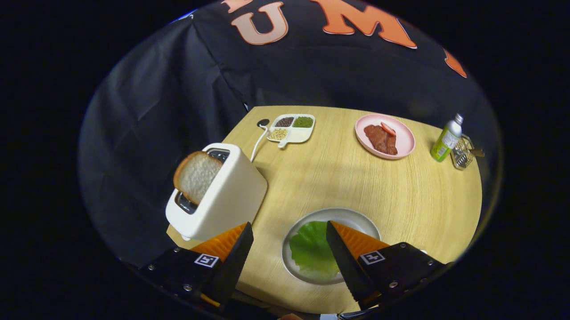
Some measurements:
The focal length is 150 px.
How far off is pixel (377, 194) from whoever took this picture in inches? Answer: 11.7 in
Between the leafy greens seen at (311, 251) and the pink plate seen at (403, 135), which is further from where the shot was taken? Answer: the pink plate
Now determine: the white divided dish seen at (291, 128) or pixel (187, 122), which is farther from the camera? Answer: pixel (187, 122)
i need the depth for the counter seen at (401, 195)
Use inches. Answer: 10.8 in
How far away from the viewer does the white toaster seen at (227, 195) sit in inches? Answer: 9.0 in
Would the grey plate seen at (356, 218) be more than 5 in from the camera in this shot? Answer: yes
Which one is more in the foreground, pixel (394, 213) or pixel (272, 143)? Answer: pixel (394, 213)
I'd like the distance from the camera to pixel (213, 246). Use inches. Answer: 3.4 in
